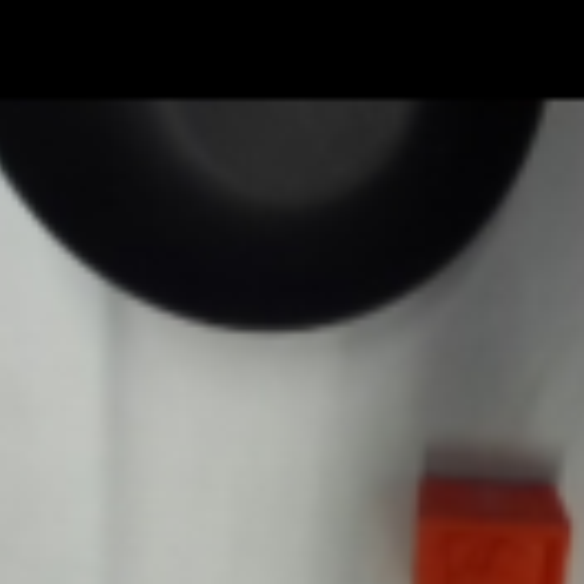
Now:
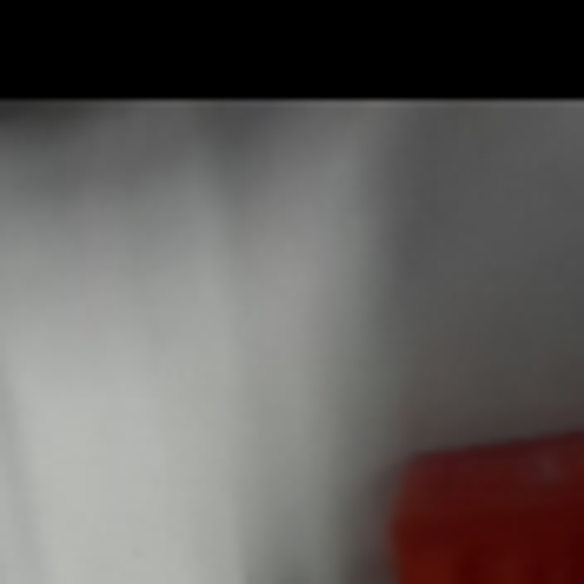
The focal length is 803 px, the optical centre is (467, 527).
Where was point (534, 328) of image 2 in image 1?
[492, 422]
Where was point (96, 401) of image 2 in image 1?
[265, 408]
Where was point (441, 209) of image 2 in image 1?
[460, 357]
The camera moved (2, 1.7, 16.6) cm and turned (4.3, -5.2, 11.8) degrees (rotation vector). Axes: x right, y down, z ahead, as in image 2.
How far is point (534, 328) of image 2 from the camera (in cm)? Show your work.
In image 1: (492, 422)
Lens distortion: small
Without the rotation = (492, 422) rotated by (-4.3, 5.2, -11.8) degrees = (549, 472)
Disparity in y = 472 - 328 = 144 px
Pixels from centre = 472 - 527 = -55 px
Depth = (focal length * move down - pixels from centre * move ahead) / disparity = (803 * 1.7 - (-55) * 16.6) / 144 = (1365.1 - (-913)) / 144 = 2278.1 / 144 = 15.8 cm
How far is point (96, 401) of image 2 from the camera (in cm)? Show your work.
In image 1: (265, 408)
Lens distortion: small
Without the rotation = (265, 408) rotated by (-4.3, 5.2, -11.8) degrees = (328, 506)
Disparity in x = 328 - 96 = 232 px
Pixels from centre = 328 - 467 = -139 px
Depth = (focal length * move right - pixels from centre * move ahead) / disparity = (803 * 2 - (-139) * 16.6) / 232 = (1606 - (-2307.4)) / 232 = 3913.4 / 232 = 16.9 cm
